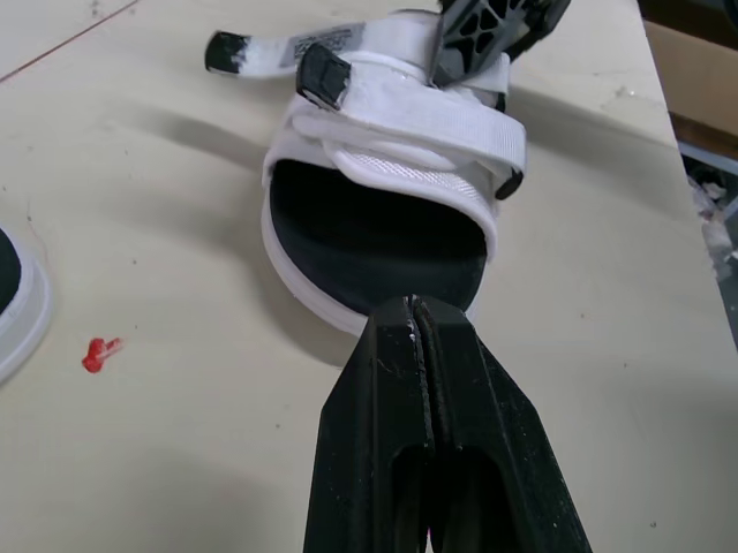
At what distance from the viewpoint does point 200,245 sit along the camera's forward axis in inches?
7.51

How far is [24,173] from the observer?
0.647 ft

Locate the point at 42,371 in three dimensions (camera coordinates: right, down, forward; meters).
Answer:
(-0.109, 0.031, 0.149)

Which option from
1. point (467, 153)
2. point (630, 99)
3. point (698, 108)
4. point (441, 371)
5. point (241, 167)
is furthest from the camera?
point (698, 108)

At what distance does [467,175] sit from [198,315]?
115 millimetres

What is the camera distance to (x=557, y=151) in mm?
298

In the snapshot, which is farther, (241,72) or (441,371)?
(241,72)

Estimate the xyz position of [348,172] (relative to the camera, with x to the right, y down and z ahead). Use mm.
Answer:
(-8, -38, 165)

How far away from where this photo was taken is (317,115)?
16.5 cm

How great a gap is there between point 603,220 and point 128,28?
0.316 meters

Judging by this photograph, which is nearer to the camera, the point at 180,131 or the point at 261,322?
the point at 261,322

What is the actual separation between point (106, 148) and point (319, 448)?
213 mm

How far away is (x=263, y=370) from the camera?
0.538 feet

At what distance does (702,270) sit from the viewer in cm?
25.4

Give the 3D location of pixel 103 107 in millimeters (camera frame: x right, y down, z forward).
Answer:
(-139, -89, 234)

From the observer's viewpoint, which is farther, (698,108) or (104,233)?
(698,108)

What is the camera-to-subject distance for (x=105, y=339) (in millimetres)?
160

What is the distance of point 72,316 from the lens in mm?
163

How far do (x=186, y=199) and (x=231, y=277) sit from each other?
48mm

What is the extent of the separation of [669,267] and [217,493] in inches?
9.80

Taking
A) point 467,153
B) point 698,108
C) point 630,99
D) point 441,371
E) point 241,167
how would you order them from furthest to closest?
point 698,108
point 630,99
point 241,167
point 467,153
point 441,371

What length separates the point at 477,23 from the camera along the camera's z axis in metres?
0.177

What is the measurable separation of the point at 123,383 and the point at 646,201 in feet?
0.988
